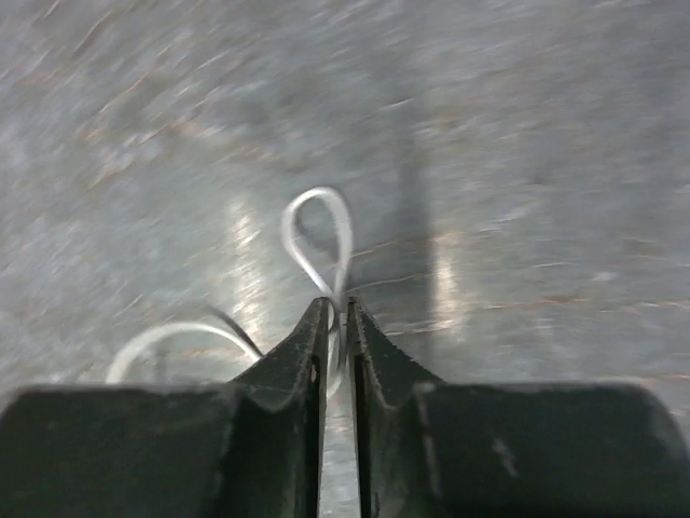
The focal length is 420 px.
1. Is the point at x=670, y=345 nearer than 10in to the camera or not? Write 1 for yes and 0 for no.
1
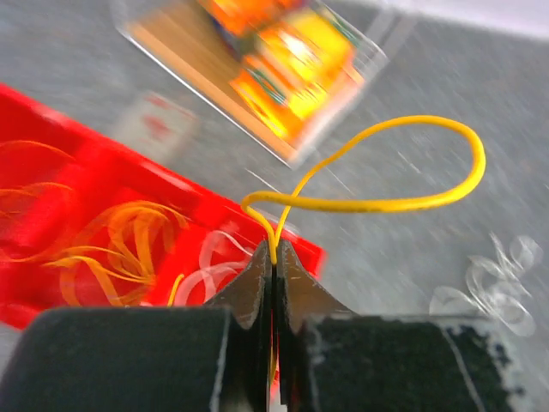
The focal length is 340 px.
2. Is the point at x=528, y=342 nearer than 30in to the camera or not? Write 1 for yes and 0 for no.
1
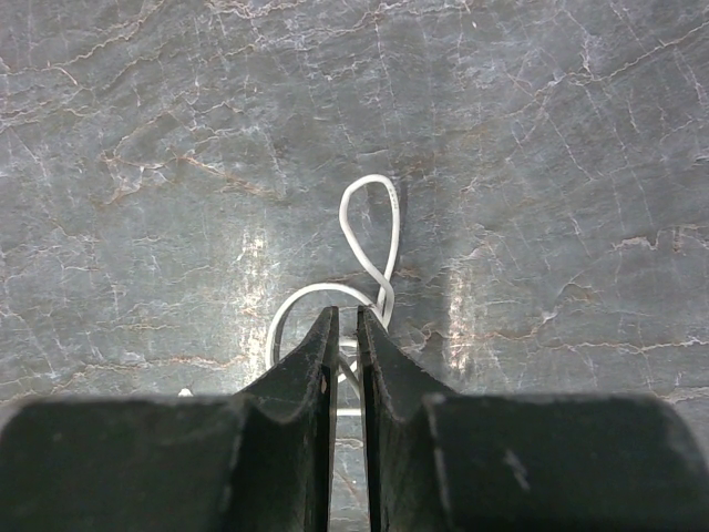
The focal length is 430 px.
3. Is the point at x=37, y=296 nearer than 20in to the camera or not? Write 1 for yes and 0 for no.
1
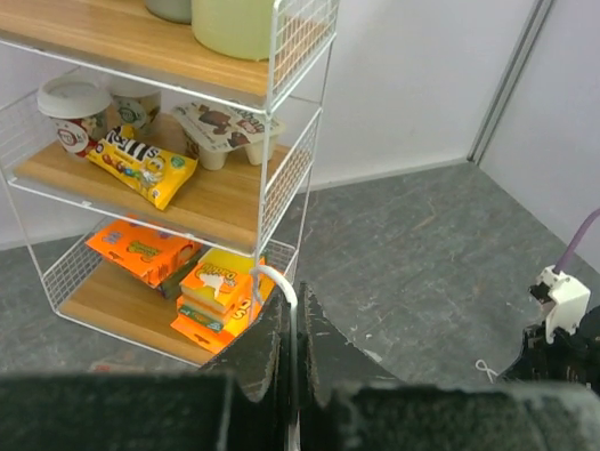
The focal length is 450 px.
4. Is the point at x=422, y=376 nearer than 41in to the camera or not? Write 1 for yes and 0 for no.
1
